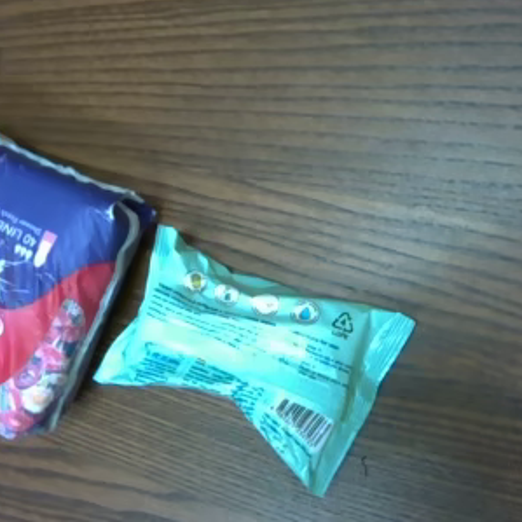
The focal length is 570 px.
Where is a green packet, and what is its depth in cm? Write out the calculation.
Location: (234, 337)
Edge pixels: (145, 293), (368, 409)
Apparent size = sqrt((368 - 145)^2 + (409 - 293)^2) = 251 px
True size ≈ 11.4 cm
Depth = focal length * true size / apparent size = 570 * 11.4 / 251 = 25.9 cm
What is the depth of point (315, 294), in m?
0.278
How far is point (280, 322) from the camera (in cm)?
25.3
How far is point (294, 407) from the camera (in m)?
0.248
